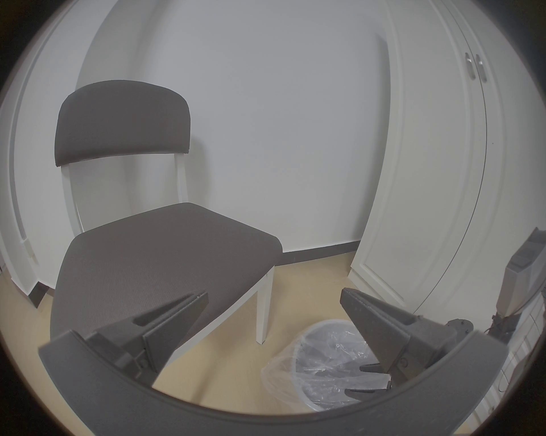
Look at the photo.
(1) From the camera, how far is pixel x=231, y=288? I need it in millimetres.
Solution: 166
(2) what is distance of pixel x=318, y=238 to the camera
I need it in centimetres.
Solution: 84.4
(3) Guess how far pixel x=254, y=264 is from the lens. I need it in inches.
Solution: 8.2
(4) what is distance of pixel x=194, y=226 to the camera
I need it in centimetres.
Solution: 28.6
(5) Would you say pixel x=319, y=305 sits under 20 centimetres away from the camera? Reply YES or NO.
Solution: NO.
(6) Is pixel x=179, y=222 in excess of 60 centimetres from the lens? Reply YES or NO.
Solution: NO.
